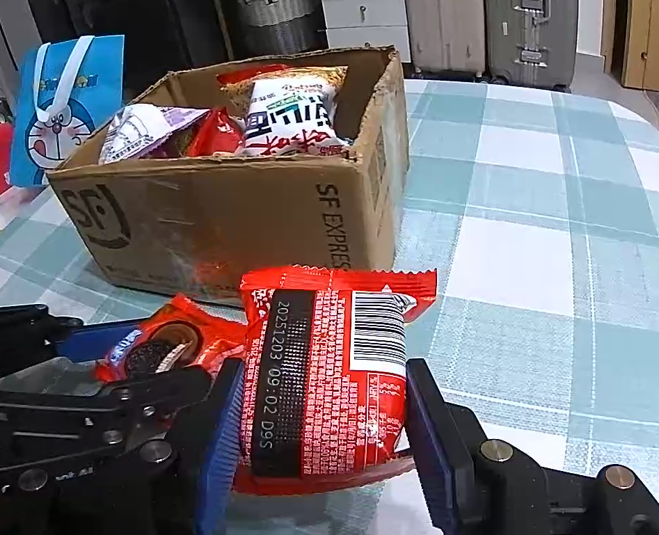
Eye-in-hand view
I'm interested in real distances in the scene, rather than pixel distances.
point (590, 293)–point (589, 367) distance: 61 millimeters.
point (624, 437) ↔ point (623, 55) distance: 2376 millimeters.
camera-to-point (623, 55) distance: 1660 millimeters.
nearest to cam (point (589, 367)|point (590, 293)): Point (589, 367).
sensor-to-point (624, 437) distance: 178 millimeters.
